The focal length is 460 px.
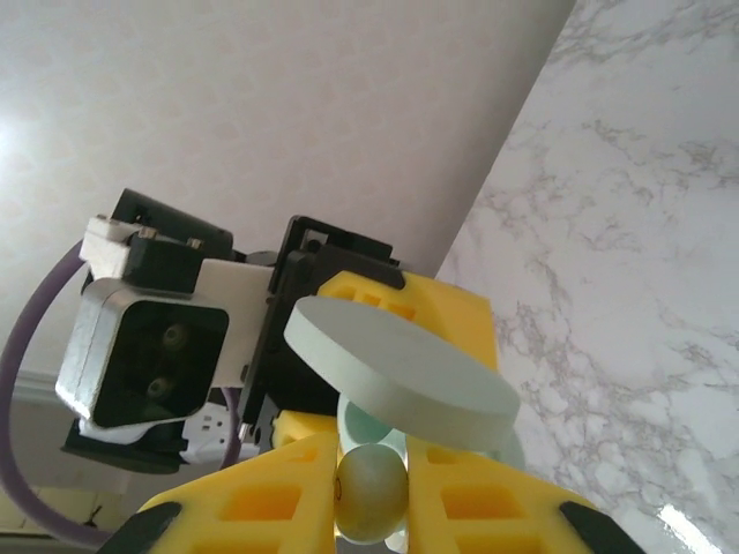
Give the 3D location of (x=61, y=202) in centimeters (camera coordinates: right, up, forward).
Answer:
(-41.0, 10.4, 60.2)

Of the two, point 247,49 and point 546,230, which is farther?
point 247,49

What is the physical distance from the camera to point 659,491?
358 millimetres

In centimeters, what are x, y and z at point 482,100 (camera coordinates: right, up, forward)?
(17.8, 28.4, 71.8)

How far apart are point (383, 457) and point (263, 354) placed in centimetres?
9.8

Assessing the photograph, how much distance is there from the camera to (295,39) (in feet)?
1.981

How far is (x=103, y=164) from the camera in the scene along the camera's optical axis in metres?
0.597

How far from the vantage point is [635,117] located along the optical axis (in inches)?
19.01

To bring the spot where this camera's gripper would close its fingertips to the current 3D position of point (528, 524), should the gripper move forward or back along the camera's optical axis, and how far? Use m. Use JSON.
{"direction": "back", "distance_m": 0.035}

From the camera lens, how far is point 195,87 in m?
0.592

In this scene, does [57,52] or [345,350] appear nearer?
[345,350]

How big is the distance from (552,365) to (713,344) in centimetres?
15.9

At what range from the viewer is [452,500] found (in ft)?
0.227

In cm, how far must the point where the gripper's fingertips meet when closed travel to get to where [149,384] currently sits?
8.4

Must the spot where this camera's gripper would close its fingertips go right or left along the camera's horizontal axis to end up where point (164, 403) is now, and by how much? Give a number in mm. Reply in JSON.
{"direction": "left", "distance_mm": 67}

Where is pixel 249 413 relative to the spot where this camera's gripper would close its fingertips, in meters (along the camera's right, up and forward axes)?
(-0.046, -0.016, 0.081)

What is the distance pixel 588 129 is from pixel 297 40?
0.389 meters

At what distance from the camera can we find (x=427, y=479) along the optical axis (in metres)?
0.070

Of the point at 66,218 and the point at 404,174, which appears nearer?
the point at 66,218

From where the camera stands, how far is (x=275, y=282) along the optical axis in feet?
0.599

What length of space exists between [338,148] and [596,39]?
1.202 feet

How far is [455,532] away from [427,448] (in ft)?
0.082

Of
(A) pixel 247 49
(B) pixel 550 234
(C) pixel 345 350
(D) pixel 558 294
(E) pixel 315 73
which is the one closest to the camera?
(C) pixel 345 350

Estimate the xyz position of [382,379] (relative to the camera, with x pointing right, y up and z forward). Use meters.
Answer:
(0.002, -0.017, 0.080)

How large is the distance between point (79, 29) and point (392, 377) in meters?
0.648

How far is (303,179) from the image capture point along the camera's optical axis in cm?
68.4

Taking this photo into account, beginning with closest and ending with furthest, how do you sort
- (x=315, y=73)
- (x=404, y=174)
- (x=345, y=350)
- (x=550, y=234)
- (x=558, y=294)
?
(x=345, y=350)
(x=558, y=294)
(x=550, y=234)
(x=315, y=73)
(x=404, y=174)
